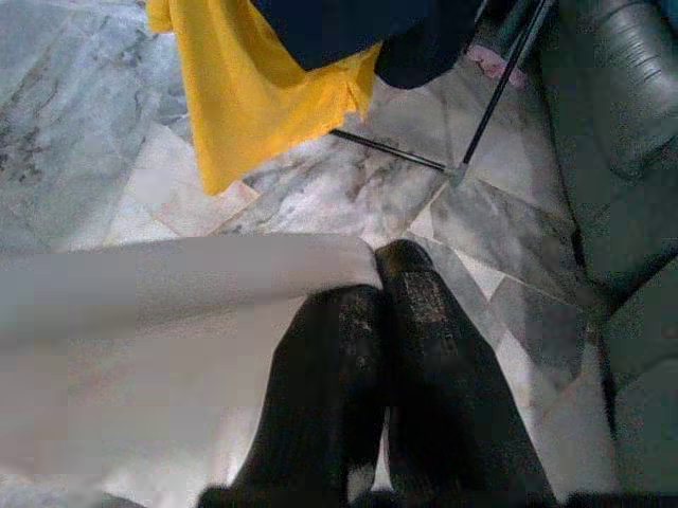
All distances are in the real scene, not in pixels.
[INFO] the spot at (550,204) → the spot at (111,71) length: 123 centimetres.
[INFO] the spot at (382,164) observed depth: 113 centimetres.
[INFO] lens-to-spot at (251,28) distance: 52 centimetres.
[INFO] the spot at (618,248) camera distance: 95 centimetres.
[INFO] less depth (the spot at (318,118) vs the spot at (550,204)): The spot at (318,118).
[INFO] measured distance the spot at (618,248) to the spot at (318,118): 73 centimetres.
